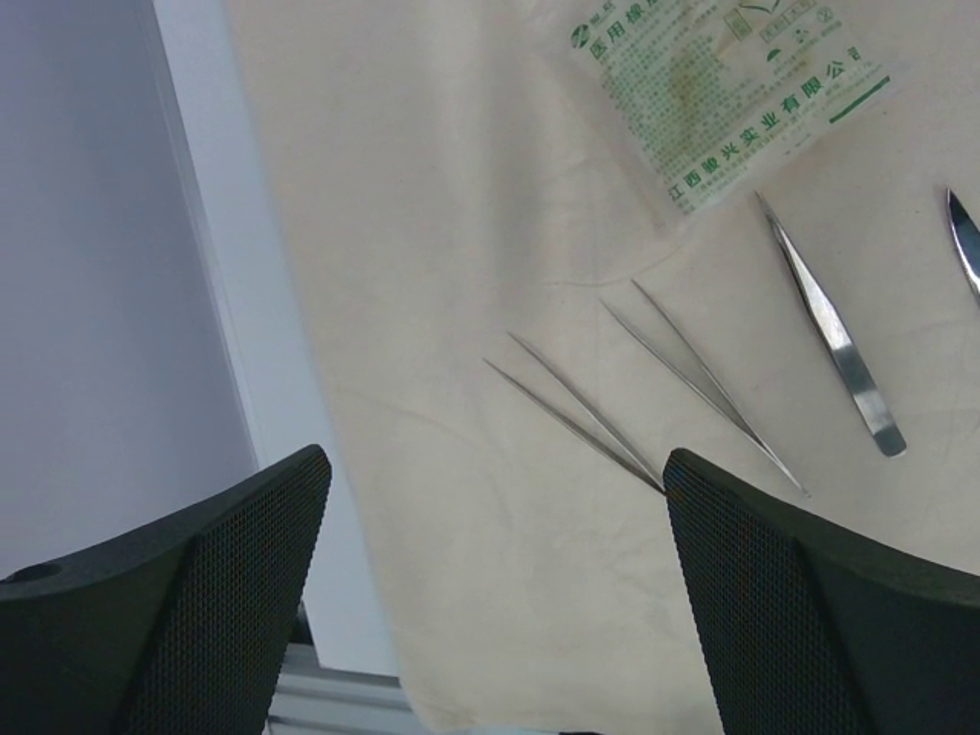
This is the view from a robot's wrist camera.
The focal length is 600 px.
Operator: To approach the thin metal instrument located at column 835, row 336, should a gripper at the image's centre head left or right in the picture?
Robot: right
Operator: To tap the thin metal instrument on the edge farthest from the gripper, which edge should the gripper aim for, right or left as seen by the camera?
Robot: right
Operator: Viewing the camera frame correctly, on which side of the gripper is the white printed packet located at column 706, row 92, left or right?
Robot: right
